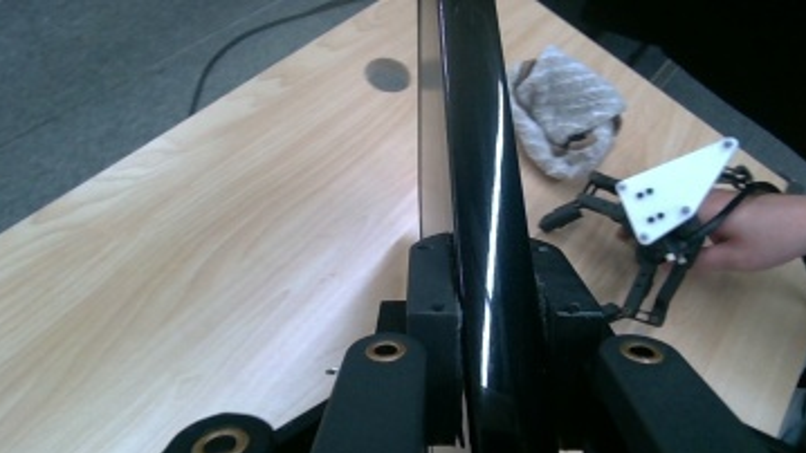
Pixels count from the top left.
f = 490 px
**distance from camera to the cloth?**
0.48 m

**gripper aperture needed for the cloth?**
0.12 m

